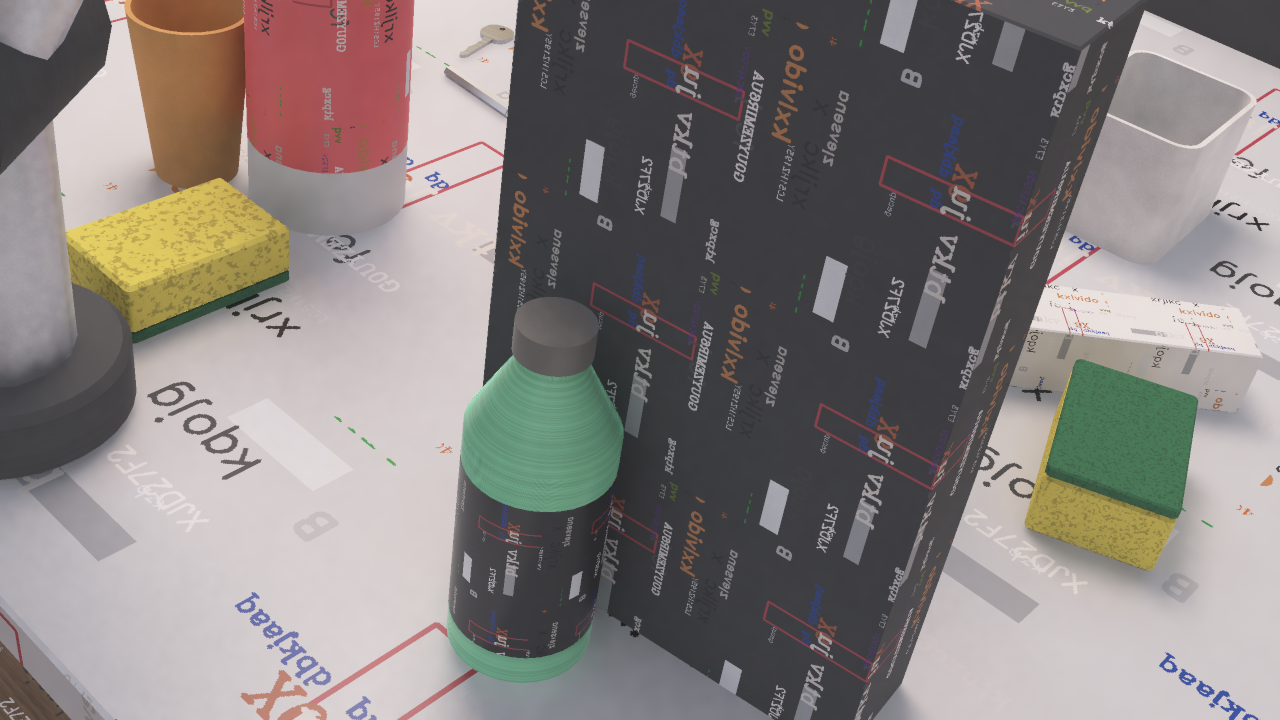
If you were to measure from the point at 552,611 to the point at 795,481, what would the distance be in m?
0.113

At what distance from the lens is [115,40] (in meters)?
0.986

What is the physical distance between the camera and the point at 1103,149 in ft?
3.008

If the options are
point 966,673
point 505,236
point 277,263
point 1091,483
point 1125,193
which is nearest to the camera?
point 505,236

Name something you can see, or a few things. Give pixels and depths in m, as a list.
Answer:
- bin (1151, 171): 0.903 m

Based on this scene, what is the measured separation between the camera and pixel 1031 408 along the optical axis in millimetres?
805

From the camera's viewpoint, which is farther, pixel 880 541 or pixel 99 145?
pixel 99 145

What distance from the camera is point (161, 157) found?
0.853m

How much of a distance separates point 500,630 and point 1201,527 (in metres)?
0.363

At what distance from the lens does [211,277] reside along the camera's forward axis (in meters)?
0.763

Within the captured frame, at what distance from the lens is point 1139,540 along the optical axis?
27.84 inches

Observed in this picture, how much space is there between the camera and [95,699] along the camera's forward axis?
0.581 meters

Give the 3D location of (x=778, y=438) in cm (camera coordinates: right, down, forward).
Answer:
(4.9, 2.8, 54.6)

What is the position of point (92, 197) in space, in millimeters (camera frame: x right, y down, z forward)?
(-302, -90, 843)

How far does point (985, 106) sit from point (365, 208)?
1.557 ft

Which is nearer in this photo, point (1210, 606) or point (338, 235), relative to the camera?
point (1210, 606)

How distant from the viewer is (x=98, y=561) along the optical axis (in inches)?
25.02
